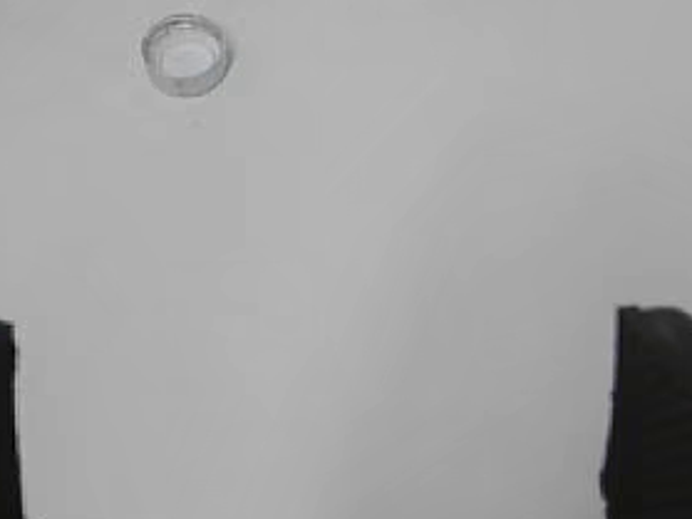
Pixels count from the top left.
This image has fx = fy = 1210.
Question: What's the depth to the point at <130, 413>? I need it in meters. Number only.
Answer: 0.376

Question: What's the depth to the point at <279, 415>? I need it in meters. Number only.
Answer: 0.375

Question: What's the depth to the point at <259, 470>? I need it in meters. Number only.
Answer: 0.367

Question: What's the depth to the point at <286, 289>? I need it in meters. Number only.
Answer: 0.396

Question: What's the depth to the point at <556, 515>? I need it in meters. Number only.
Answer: 0.361

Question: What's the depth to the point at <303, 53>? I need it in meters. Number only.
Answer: 0.443

